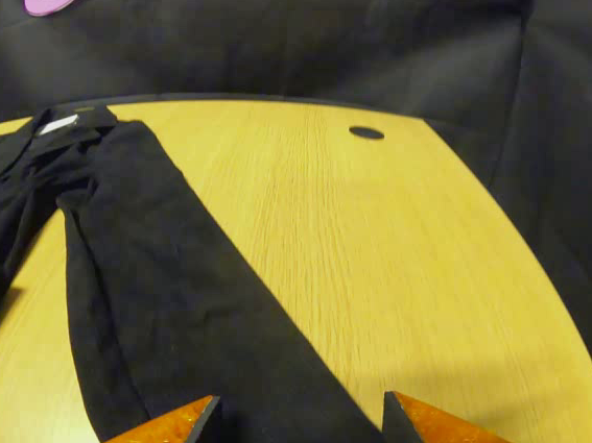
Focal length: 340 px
Tell me the distance from the viewpoint to point 335,330. (Unit: cm)
19.3
From where this photo was taken, how far away is point 470,292, in cm?
23.2
Quick sanity check: point 267,73 more than 140 centimeters out from the camera?
no
i need the depth for point 588,303
(Unit: cm)
54.3
How far from the camera would you say point 39,204 is, in cm?
26.7
Is point 572,203 at a shallower depth than point 2,244?
no
